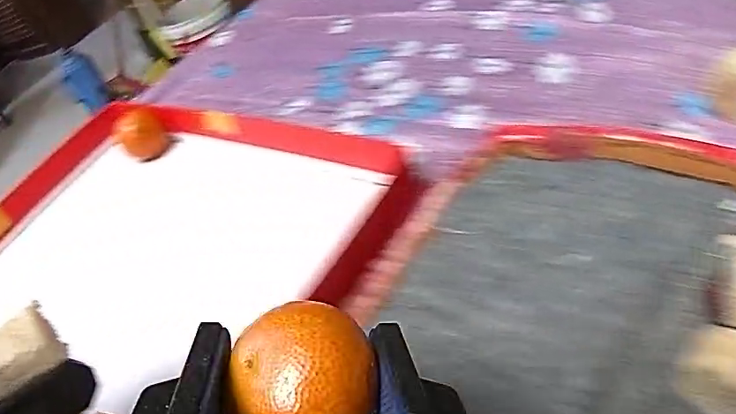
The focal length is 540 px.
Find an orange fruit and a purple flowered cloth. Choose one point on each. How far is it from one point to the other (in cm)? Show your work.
Orange fruit: at (303, 378), depth ≈ 9.5 cm
Purple flowered cloth: at (591, 7), depth ≈ 30.9 cm
Difference in the image plane ≈ 25.5 cm
Depth difference = 30.9 - 9.5 = 21.4 cm
Straight-line distance = sqrt(difference in the image plane^2 + depth difference^2) = sqrt(25.5^2 + 21.4^2) = 33.3 cm
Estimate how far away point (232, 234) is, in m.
0.276
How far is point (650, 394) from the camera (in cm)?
14.3
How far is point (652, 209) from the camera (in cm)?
18.5
